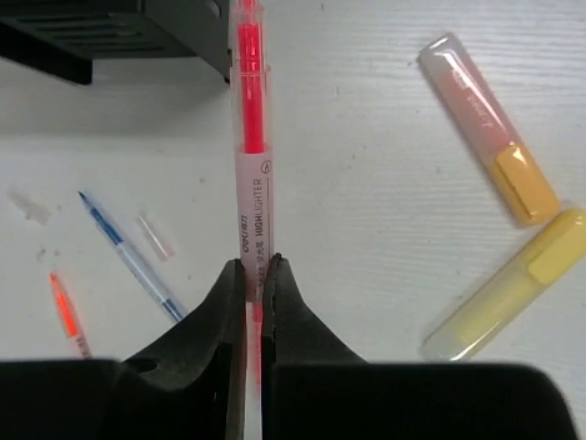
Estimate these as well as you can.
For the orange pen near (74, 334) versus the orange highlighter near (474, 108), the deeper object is the orange pen.
